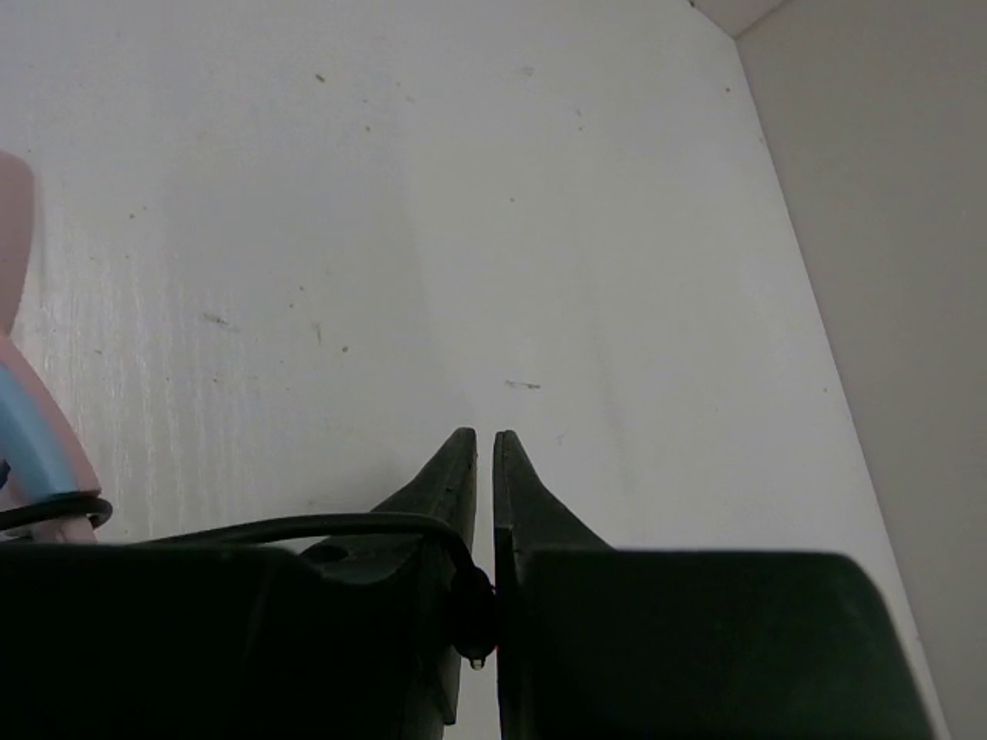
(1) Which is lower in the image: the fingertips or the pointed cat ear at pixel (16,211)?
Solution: The fingertips.
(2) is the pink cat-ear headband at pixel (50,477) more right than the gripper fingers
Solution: no
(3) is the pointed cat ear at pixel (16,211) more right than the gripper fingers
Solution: no
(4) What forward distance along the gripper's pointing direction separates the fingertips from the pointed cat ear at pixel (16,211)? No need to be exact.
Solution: About 2 cm.
